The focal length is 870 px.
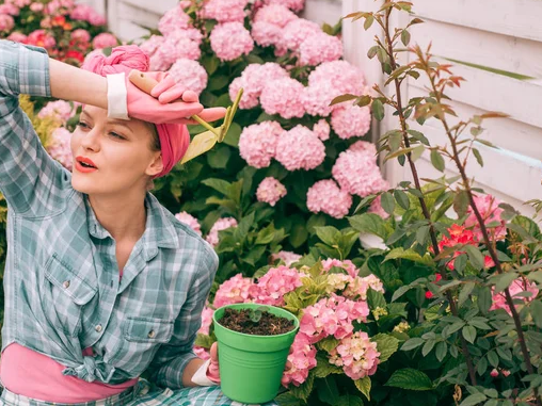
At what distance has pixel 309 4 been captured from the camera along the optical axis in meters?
4.64

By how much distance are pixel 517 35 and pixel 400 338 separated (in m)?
1.25

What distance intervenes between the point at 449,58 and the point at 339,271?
4.05ft

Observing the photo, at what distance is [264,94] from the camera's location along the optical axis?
161 inches

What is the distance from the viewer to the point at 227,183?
160 inches

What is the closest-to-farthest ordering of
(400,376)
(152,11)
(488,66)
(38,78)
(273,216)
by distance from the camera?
1. (38,78)
2. (400,376)
3. (488,66)
4. (273,216)
5. (152,11)

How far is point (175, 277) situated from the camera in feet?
7.97

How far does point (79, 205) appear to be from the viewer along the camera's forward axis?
2372 mm

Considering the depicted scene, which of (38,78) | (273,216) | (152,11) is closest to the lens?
(38,78)

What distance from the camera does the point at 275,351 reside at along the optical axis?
2.26 metres

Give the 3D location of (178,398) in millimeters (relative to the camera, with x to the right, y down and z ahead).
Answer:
(-271, 573, 2533)

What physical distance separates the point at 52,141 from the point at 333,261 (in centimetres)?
180

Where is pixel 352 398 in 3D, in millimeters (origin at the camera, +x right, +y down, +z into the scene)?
(258, 618, 2744)

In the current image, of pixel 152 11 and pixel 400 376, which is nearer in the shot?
pixel 400 376

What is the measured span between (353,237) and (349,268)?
1.23 ft

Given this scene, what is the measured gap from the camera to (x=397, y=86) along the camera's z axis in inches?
88.5

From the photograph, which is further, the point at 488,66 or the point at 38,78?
the point at 488,66

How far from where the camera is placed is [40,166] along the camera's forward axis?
2308 millimetres

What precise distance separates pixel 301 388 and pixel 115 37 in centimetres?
424

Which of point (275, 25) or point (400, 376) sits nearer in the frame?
point (400, 376)

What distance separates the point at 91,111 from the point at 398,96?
31.4 inches

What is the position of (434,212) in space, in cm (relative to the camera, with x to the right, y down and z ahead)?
(59, 3, 315)

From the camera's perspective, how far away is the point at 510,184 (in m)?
3.38
